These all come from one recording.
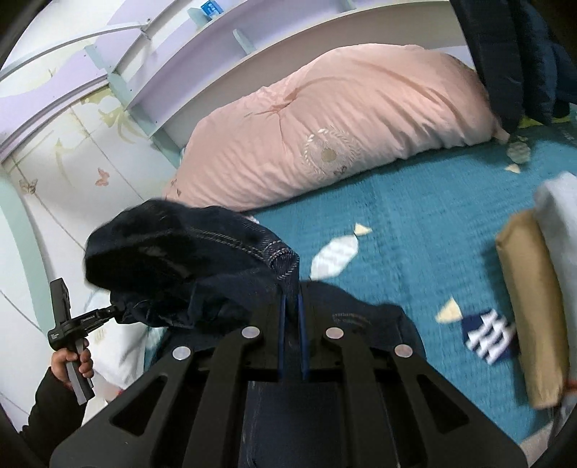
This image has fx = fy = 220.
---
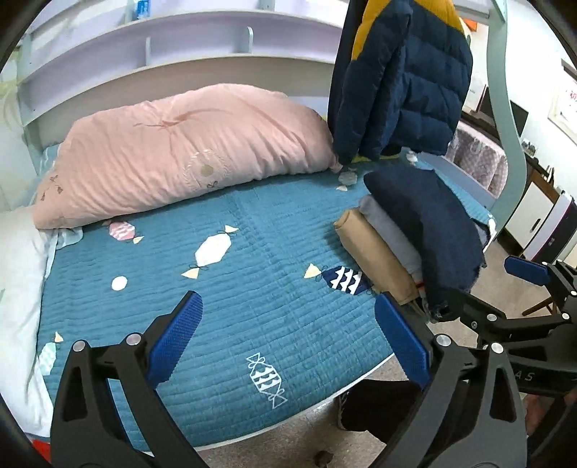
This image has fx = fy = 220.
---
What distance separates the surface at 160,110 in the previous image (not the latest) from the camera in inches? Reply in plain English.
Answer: It's 36.2 inches away.
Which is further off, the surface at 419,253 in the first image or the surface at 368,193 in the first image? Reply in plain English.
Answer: That would be the surface at 368,193 in the first image.
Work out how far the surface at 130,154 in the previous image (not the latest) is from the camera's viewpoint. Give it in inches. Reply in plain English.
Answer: Looks like 33.9 inches.
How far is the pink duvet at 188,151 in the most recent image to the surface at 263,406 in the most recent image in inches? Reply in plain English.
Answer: Around 21.5 inches, point to point.
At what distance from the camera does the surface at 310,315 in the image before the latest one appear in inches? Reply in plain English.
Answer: The camera is 3.5 inches from the surface at 310,315 in the image before the latest one.
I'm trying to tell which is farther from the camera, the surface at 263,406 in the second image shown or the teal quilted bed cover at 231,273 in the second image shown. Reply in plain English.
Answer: The teal quilted bed cover at 231,273 in the second image shown, by depth.
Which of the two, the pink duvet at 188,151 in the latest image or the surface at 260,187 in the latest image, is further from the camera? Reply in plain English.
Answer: The surface at 260,187 in the latest image is further.
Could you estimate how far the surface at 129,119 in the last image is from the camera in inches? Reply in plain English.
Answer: 18.8 inches, roughly.
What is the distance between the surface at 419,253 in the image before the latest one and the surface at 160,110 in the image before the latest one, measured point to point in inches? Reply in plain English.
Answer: Somewhere around 51.0 inches.
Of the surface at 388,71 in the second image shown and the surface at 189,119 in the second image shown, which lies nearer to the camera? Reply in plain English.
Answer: The surface at 388,71 in the second image shown is in front.
